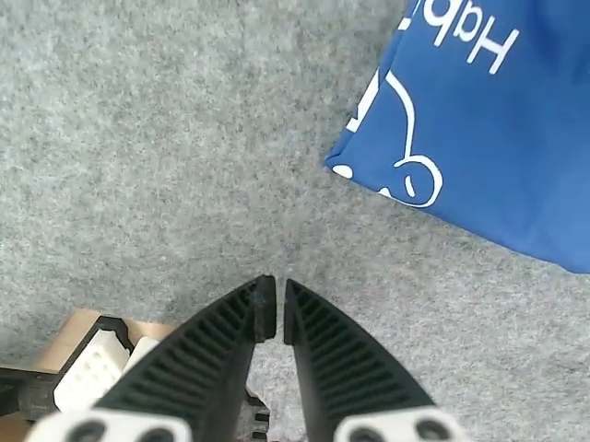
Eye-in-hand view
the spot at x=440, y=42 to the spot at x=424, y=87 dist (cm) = 1.9
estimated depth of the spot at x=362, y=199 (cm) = 22.1
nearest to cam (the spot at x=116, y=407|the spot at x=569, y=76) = spot at x=116, y=407
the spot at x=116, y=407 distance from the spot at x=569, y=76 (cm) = 20.9
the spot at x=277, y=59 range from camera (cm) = 19.3
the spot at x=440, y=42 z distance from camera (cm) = 17.1
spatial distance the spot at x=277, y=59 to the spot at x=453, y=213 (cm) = 11.2
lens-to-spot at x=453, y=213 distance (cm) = 20.5
